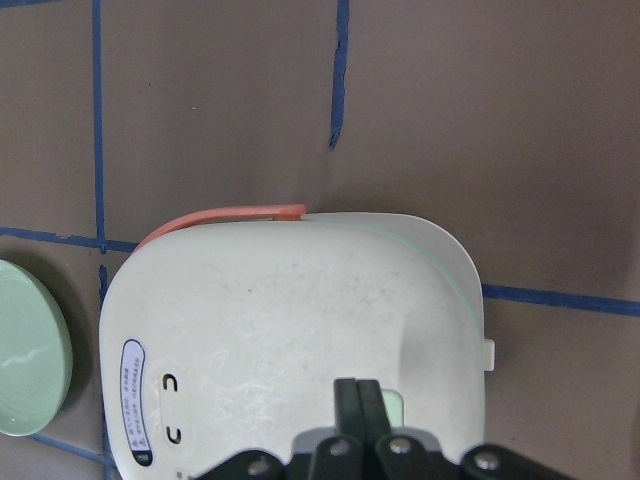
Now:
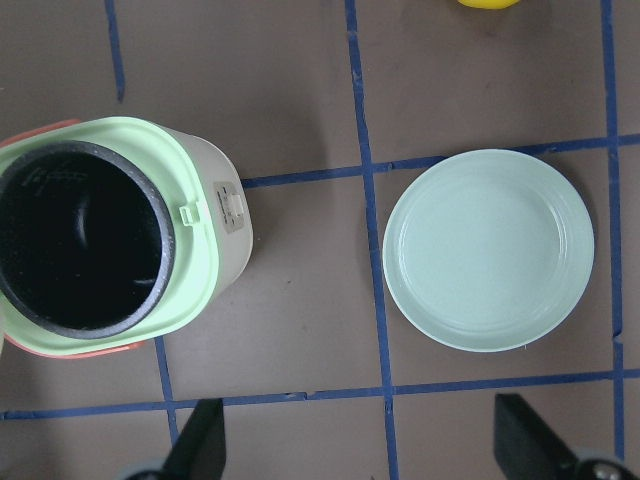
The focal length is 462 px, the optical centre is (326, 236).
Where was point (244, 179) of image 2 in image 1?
[480, 283]
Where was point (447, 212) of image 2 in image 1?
out of view
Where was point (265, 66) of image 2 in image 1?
[552, 131]
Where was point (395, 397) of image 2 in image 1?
out of view
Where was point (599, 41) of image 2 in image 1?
out of view
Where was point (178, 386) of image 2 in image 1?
out of view
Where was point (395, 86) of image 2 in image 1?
out of view
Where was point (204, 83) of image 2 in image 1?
[452, 142]
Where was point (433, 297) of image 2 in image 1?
out of view
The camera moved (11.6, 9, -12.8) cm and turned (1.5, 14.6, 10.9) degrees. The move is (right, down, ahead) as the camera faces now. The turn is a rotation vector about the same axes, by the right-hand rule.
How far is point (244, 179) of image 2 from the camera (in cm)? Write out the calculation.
In image 1: (480, 283)
Lens distortion: small
With the camera's turn undone = (480, 283) rotated by (-1.5, -14.6, -10.9) degrees = (365, 275)
Parallax in x = 365 - 244 = 121 px
Pixels from centre = 365 - 326 = 39 px
Depth = (focal length · move right - pixels from centre · move ahead) / parallax = (462 · 11.6 - 39 · (-12.8)) / 121 = (5359.2 - (-499.2)) / 121 = 5858.4 / 121 = 48.4 cm
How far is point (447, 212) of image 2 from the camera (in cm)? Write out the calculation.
In image 1: out of view, so can't triangulate
Depth by eye ≈ 46.4 cm
